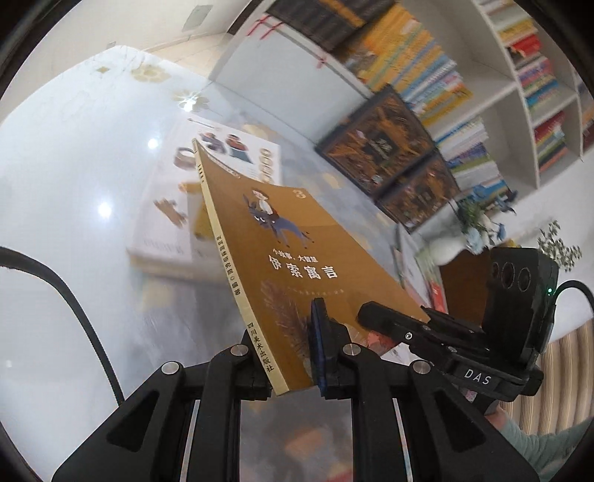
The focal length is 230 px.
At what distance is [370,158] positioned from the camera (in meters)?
0.484

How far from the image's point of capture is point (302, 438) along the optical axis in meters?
0.184

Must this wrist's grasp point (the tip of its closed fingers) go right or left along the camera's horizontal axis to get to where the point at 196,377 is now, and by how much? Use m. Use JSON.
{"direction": "left", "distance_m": 0.034}

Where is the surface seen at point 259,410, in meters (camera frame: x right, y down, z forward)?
(-0.033, 0.157, 0.177)

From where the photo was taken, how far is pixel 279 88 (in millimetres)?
390

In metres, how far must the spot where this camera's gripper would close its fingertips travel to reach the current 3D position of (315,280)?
0.038

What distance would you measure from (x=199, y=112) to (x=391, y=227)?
0.528 meters

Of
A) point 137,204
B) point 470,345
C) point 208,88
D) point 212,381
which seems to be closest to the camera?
point 212,381

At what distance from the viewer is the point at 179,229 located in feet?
0.680

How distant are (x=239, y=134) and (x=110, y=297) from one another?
0.887 ft

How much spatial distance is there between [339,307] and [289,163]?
309mm

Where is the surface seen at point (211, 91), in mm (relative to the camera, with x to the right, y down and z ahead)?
(-162, -306, 347)

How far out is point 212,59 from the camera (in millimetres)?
324

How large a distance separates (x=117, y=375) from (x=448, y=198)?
795 millimetres

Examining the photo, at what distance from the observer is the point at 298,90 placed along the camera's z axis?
15.44 inches

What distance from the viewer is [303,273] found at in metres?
0.160

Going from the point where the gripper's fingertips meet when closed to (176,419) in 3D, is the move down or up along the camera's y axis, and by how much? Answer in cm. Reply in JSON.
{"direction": "down", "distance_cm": 1.8}

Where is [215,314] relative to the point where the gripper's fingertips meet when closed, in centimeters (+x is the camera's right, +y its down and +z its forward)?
(-7.2, 2.7, 6.7)

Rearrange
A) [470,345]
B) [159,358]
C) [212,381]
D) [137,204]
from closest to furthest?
[212,381], [470,345], [159,358], [137,204]

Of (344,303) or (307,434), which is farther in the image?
(307,434)

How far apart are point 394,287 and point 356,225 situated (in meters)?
0.272

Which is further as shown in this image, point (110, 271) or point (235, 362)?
point (110, 271)

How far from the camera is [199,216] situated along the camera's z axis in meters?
0.228

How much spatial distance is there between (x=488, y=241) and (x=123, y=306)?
0.932 m

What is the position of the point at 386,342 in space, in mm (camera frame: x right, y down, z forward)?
(64, 66, 140)

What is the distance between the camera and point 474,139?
1.499 ft

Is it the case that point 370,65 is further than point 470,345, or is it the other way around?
point 370,65
